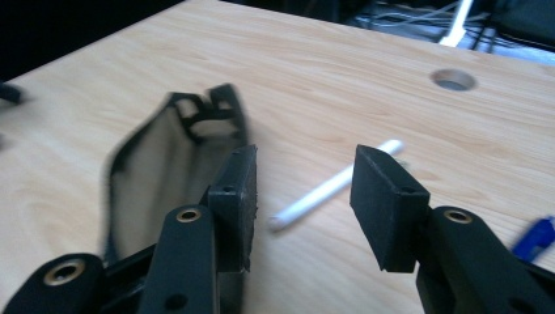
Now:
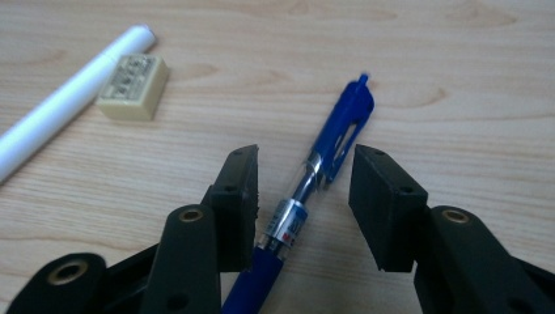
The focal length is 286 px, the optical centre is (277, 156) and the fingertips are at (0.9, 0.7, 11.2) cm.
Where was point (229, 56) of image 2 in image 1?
[447, 172]
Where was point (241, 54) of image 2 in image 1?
[455, 173]
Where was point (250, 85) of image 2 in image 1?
[461, 195]
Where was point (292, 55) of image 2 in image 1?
[492, 184]
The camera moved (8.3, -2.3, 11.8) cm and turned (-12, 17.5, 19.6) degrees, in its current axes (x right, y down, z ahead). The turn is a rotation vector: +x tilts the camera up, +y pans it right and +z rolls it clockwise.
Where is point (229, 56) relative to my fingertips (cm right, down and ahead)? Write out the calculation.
In image 1: (447, 172)
Lens distortion: small
Corrected for the turn = (447, 172) rotated by (12, -17.5, -19.6) degrees = (335, 75)
Shift in x = 335 - 229 = 106 px
Pixels from centre = 335 - 277 = 58 px
Depth = (focal length · move right - pixels from centre · move ahead) / shift = (286 · 8.3 - 58 · 11.8) / 106 = (2373.8 - 684.4) / 106 = 1689.4 / 106 = 15.9 cm
Right of the camera = (x - centre x) · depth / focal length = (229 - 277) · 15.9 / 286 = -2.7 cm
Down from the camera = (y - centre y) · depth / focal length = (56 - 156) · 15.9 / 286 = -5.6 cm
From the fingertips = (right, down, depth) - fingertips = (-2.7, -5.6, 15.9) - (0.9, 0.7, 11.2) = (-3.6, -6.3, 4.7) cm
Is that point where the fingertips would close? no
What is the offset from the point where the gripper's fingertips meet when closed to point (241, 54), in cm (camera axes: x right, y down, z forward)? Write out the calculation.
In image 1: (455, 173)
Lens distortion: small
Corrected for the turn = (455, 173) rotated by (12, -17.5, -19.6) degrees = (341, 74)
Shift in x = 341 - 241 = 100 px
Pixels from centre = 341 - 277 = 64 px
Depth = (focal length · move right - pixels from centre · move ahead) / shift = (286 · 8.3 - 64 · 11.8) / 100 = (2373.8 - 755.2) / 100 = 1618.6 / 100 = 16.2 cm
Right of the camera = (x - centre x) · depth / focal length = (241 - 277) · 16.2 / 286 = -2.0 cm
Down from the camera = (y - centre y) · depth / focal length = (54 - 156) · 16.2 / 286 = -5.8 cm
From the fingertips = (right, down, depth) - fingertips = (-2.0, -5.8, 16.2) - (0.9, 0.7, 11.2) = (-2.9, -6.5, 5.0) cm
Is that point where the fingertips would close? no
